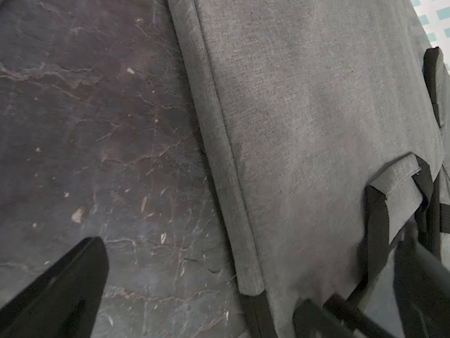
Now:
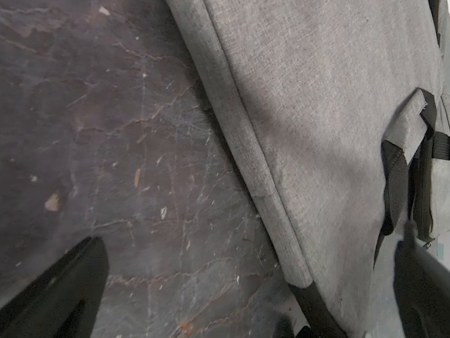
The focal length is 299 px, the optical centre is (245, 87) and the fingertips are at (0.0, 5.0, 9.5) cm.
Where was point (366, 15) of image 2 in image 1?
[350, 67]
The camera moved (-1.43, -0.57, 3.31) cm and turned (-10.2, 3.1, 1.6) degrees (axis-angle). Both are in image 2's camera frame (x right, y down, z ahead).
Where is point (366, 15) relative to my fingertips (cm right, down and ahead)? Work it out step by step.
In image 1: (350, 67)
Lens distortion: small
With the camera's turn undone = (350, 67) rotated by (10.2, -3.1, -1.6) degrees = (334, 10)
Shift in x = 334 − 366 = -32 px
Pixels from centre = 334 − 245 = 89 px
Depth = (focal length × move right − pixels from centre × move ahead) / shift = (299 × (-1.43) − 89 × 3.31) / (-32) = (-427.57 − 294.59) / (-32) = -722.16 / (-32) = 22.6 cm
Right of the camera ≈ 9.1 cm
Down from the camera ≈ -5.0 cm
Offset = (right, down, depth) − fingertips = (9.1, -5.0, 22.6) − (0.0, 5.0, 9.5) = (9.1, -10.0, 13.1) cm
Between the fingers? no
